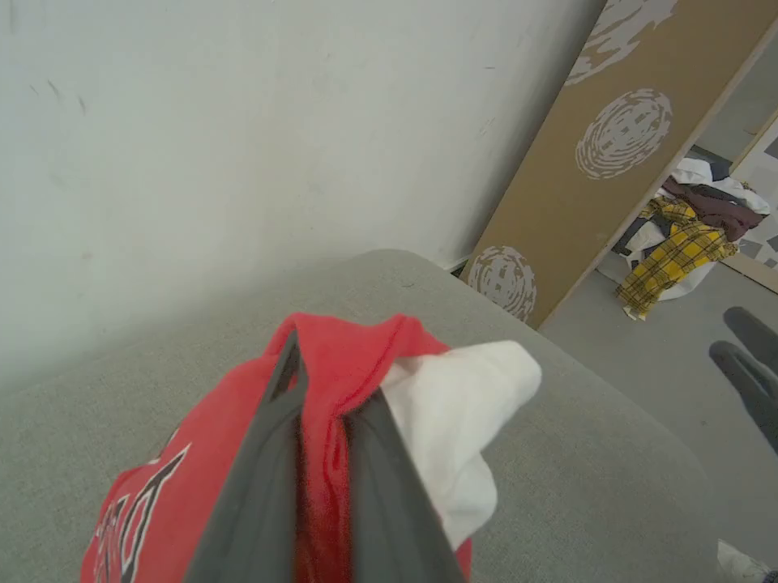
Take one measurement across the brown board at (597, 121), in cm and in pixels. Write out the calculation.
Actual span ≈ 22.1 cm
Opposite edges: (558, 95), (667, 168)
Span in pixels = √((667 − 558)² + (168 − 95)²) = 131 px
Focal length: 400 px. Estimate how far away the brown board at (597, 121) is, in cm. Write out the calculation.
Depth = focal length × actual span ÷ span in pixels = 400 × 22.1 ÷ 131 = 67.5 cm
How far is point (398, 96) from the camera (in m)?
0.518
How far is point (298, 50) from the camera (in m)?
0.399
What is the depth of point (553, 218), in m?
0.893
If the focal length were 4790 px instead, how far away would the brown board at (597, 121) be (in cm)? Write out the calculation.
Depth = focal length × actual span ÷ span in pixels = 4790 × 22.1 ÷ 131 = 808.1 cm
